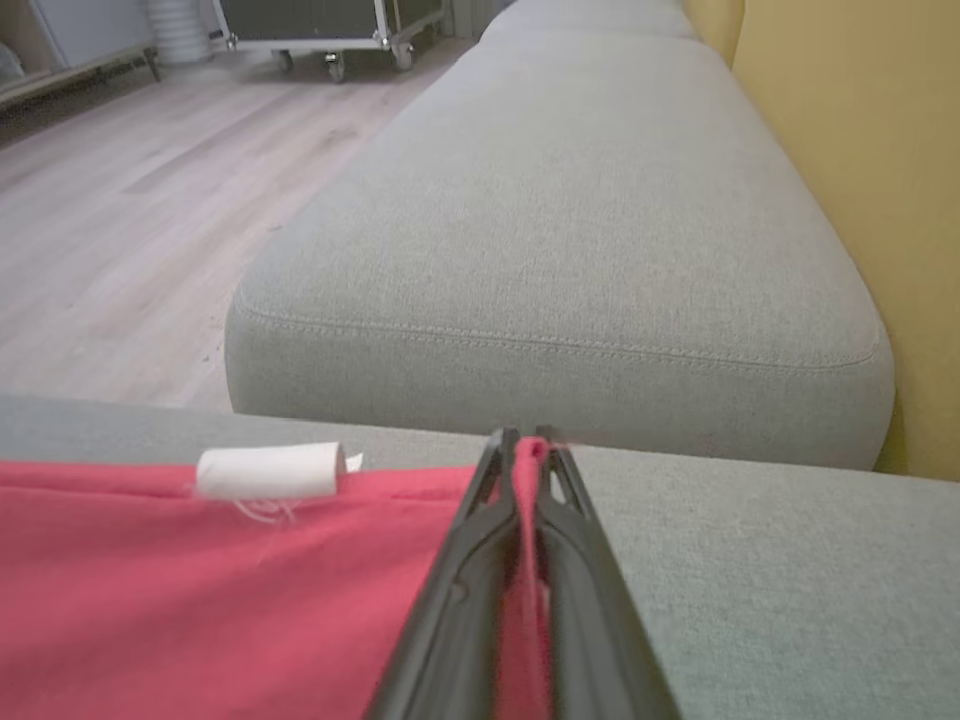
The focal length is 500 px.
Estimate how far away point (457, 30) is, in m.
2.80
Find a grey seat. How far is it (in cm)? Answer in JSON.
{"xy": [566, 264], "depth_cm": 38.8}
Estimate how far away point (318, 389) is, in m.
0.39
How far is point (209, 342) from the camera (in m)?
0.89
